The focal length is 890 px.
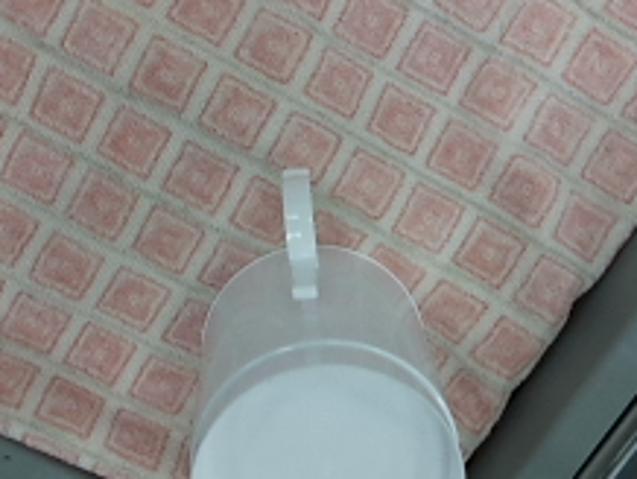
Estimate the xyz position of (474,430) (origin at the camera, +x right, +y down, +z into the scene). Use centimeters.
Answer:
(5.1, 6.2, 29.0)

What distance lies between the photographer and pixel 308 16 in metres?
0.259

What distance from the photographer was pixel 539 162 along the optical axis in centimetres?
27.1

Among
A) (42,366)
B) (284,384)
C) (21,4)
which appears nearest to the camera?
(284,384)

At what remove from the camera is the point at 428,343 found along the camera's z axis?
0.939ft

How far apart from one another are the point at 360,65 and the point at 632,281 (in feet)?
0.341

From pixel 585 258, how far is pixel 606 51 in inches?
2.47

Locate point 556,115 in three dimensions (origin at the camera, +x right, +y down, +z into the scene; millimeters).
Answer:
(72, -38, 271)

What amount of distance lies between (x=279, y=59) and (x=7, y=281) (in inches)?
4.27

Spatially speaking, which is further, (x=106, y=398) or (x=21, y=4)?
(x=106, y=398)

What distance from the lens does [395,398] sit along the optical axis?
0.209m

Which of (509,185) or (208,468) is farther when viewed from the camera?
(509,185)

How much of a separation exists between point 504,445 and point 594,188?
8.6 centimetres

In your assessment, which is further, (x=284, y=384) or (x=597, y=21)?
(x=597, y=21)

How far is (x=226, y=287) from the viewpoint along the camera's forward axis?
0.276 meters

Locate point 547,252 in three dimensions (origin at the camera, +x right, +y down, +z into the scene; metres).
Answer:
(0.070, 0.004, 0.274)

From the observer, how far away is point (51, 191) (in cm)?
27.1

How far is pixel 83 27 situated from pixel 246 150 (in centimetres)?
5.9

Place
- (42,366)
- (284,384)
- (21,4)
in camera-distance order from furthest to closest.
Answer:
1. (42,366)
2. (21,4)
3. (284,384)

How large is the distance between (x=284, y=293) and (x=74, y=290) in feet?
0.241

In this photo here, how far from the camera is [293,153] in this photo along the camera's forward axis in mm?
263

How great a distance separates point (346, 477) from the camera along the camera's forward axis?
21.7 centimetres

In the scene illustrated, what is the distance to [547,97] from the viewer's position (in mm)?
268
